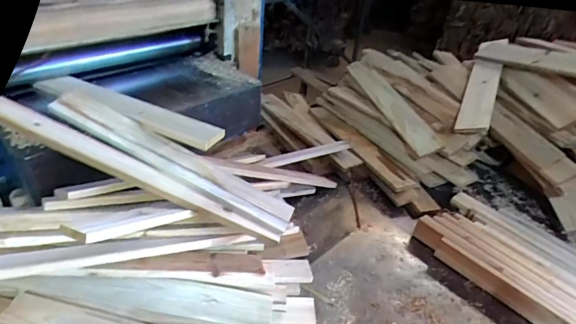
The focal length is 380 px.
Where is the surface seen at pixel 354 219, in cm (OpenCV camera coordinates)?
(16.4, 14.2, 93.4)

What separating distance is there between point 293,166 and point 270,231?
0.338 meters

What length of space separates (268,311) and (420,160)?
595mm

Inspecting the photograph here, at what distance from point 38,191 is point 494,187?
109.0 centimetres

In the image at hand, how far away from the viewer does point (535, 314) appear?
2.376ft

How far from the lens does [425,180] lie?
1.033 m

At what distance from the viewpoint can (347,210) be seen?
97.2cm

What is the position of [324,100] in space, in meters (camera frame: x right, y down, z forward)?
(0.125, -0.212, 1.310)

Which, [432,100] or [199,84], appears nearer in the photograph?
[199,84]

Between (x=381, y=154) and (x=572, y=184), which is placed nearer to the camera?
(x=572, y=184)

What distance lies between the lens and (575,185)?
33.81 inches

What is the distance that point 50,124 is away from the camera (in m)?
0.629

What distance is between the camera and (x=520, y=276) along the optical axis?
761 mm

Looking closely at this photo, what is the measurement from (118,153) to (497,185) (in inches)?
38.55

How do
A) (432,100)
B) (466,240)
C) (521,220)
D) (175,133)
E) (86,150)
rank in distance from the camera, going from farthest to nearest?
(432,100), (521,220), (466,240), (175,133), (86,150)

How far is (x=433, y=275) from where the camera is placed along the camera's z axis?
0.812m

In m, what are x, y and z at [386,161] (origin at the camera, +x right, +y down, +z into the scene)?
(0.275, -0.002, 1.064)

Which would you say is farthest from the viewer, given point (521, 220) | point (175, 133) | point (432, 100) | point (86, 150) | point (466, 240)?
point (432, 100)

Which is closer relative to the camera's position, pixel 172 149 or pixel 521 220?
pixel 172 149

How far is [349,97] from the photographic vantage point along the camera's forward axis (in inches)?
49.08

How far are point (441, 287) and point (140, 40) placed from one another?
2.795 feet

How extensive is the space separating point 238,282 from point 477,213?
0.603m

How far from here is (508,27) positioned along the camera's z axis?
1.941m
